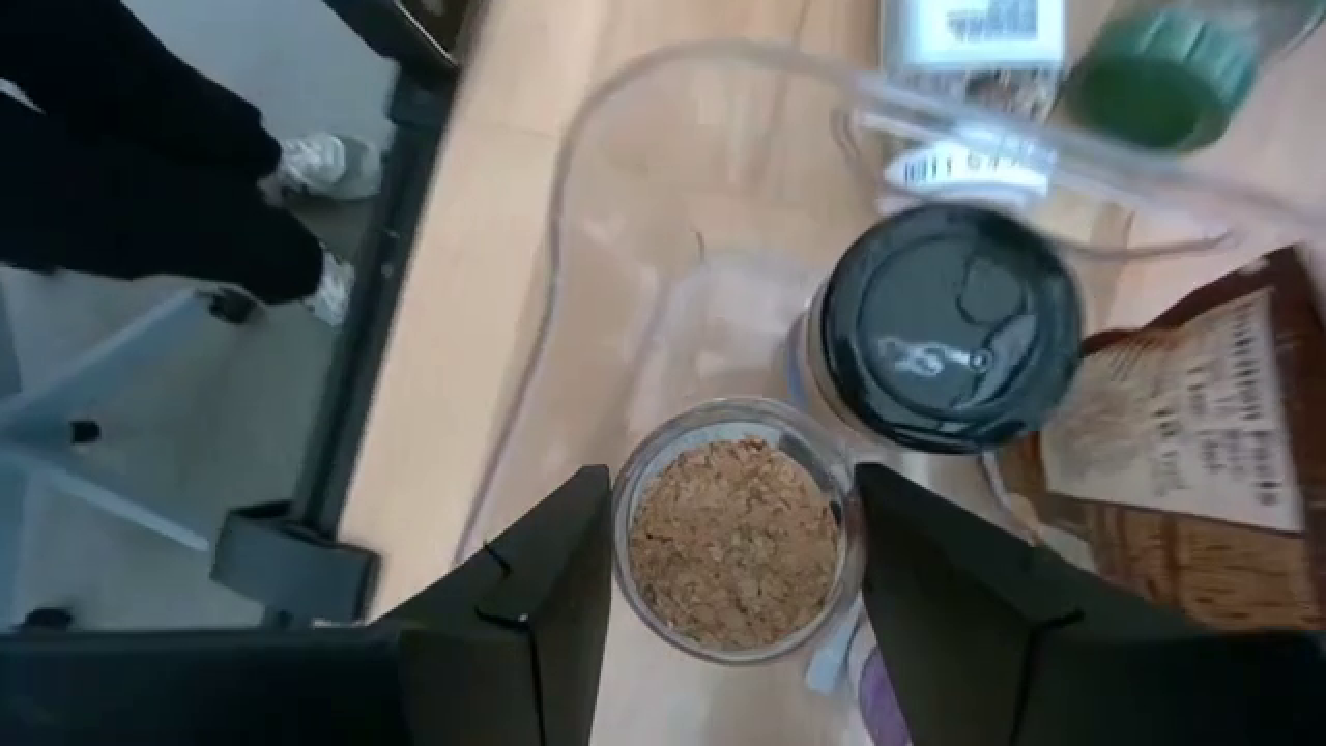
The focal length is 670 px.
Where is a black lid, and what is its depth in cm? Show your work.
Pixel: (952, 330)
Edge pixels: (833, 270), (1067, 387)
Size in pixels = sqrt((1067 - 833)^2 + (387 - 270)^2) = 262 px
Physical size ≈ 4.3 cm
Depth = focal length * physical size / size in pixels = 670 * 4.3 / 262 = 11.0 cm
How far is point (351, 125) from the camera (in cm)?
108.2
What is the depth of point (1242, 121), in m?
0.213
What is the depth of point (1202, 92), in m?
0.176
